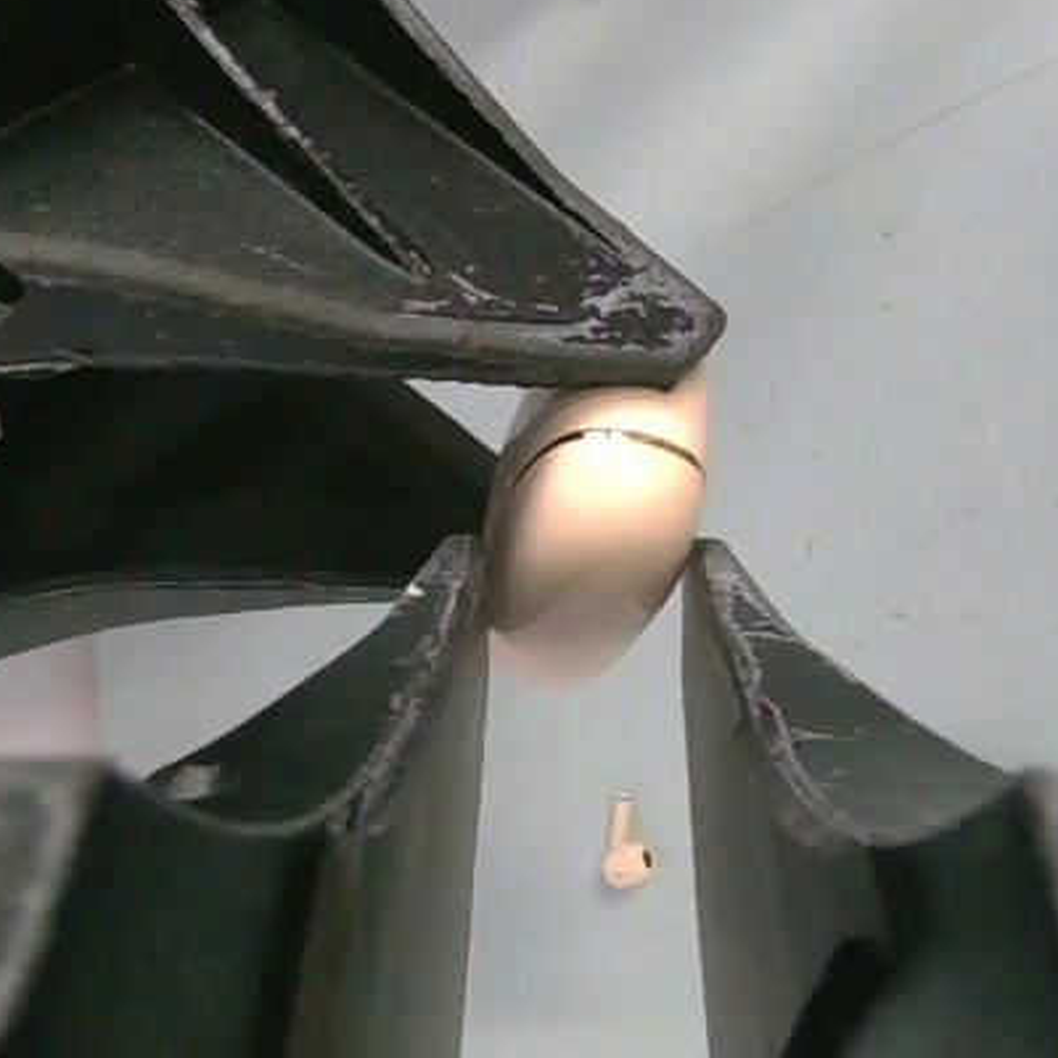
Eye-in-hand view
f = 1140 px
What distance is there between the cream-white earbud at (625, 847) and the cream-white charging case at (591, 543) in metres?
0.307m
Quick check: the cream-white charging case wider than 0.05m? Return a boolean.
false
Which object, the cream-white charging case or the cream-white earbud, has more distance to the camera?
the cream-white earbud
